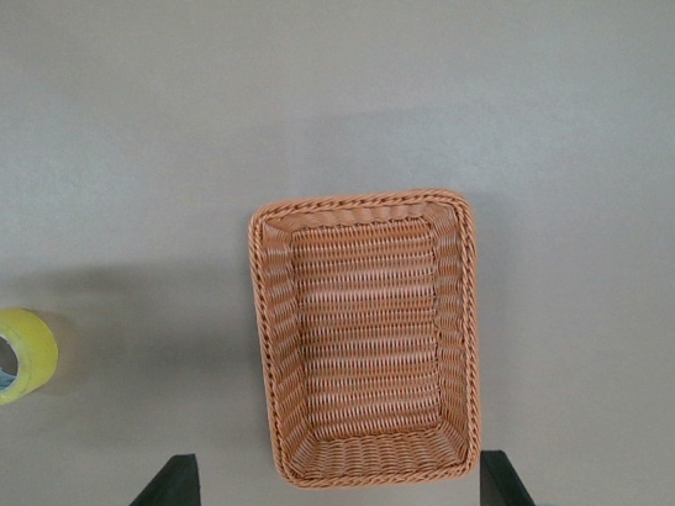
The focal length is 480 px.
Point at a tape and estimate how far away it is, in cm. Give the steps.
Location: (11, 328)
Opposite edges: (16, 309), (16, 399)
Size in the image = 399 - 309 = 90 px
Real size ≈ 10.8 cm
Distance = focal length × real size / size in the image = 480 × 10.8 / 90 = 57.6 cm
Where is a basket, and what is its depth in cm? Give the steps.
Location: (364, 279)
Opposite edges: (358, 196), (381, 482)
Size in the image = √((381 - 358)² + (482 - 196)²) = 287 px
Real size ≈ 33.9 cm
Distance = focal length × real size / size in the image = 480 × 33.9 / 287 = 56.7 cm
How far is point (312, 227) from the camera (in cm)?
57.5
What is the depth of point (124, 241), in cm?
58.3
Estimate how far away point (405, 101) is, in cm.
55.4
